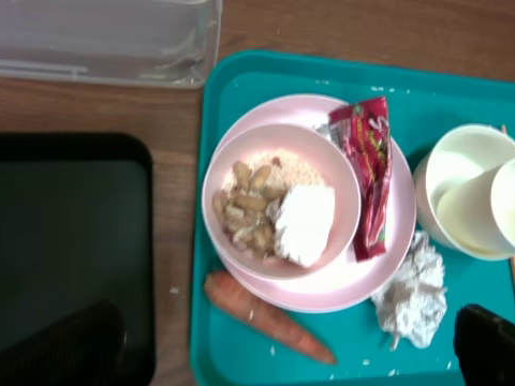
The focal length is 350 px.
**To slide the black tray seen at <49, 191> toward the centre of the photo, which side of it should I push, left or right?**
Left.

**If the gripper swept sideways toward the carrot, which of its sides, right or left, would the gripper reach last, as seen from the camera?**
Left.

